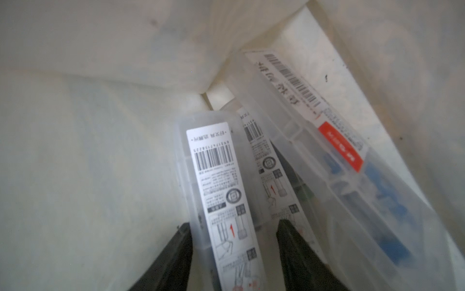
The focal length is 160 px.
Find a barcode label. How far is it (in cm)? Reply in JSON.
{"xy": [210, 158], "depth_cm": 9.4}
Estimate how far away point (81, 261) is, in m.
0.072
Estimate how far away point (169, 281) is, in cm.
6.5
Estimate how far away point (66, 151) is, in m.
0.074
